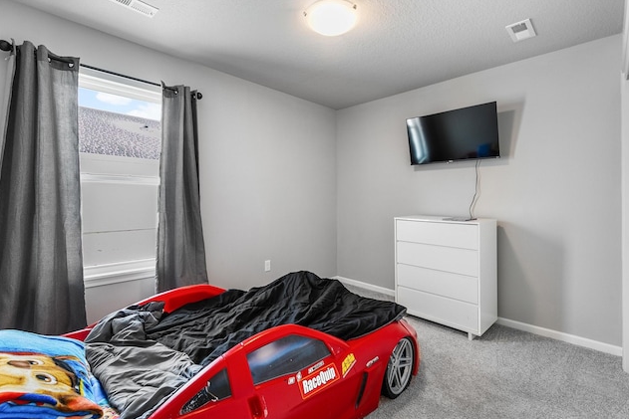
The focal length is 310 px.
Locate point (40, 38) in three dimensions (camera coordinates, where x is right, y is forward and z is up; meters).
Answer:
(-1.84, 2.06, 1.15)

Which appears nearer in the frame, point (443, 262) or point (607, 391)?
point (607, 391)

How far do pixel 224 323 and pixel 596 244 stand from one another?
2790mm

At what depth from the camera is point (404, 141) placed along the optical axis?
3.52 metres

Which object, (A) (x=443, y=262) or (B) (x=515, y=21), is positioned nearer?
(B) (x=515, y=21)

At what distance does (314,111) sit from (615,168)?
295 cm

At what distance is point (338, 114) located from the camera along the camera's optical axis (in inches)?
166

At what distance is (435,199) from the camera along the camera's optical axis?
10.7 feet

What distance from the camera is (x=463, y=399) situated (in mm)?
1785

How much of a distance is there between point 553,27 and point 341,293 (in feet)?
7.96

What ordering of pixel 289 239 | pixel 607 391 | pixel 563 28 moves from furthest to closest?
pixel 289 239
pixel 563 28
pixel 607 391

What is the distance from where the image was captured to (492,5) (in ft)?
6.36

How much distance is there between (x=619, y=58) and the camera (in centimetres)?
226

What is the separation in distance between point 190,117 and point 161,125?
251 mm

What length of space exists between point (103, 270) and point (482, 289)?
121 inches

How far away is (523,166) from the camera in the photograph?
2682mm

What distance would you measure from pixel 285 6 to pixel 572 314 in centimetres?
317

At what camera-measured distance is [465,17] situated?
206cm

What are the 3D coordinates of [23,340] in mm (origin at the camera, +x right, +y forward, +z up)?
(-1213, 1274, -549)

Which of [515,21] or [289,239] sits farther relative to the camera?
[289,239]

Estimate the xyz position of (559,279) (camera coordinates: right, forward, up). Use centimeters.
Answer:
(203, 252, -58)

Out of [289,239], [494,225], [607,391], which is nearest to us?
[607,391]

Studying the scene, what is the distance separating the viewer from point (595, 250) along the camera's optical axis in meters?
2.35
